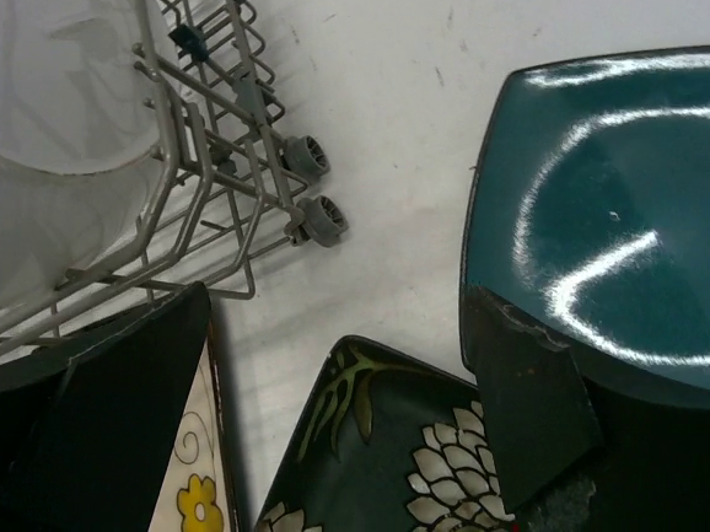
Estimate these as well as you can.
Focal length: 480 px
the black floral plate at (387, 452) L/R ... right
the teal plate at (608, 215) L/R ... right
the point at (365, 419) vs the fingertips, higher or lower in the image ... lower
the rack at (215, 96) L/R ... left
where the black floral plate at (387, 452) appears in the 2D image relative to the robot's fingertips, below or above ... below
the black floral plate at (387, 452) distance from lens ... 272 mm
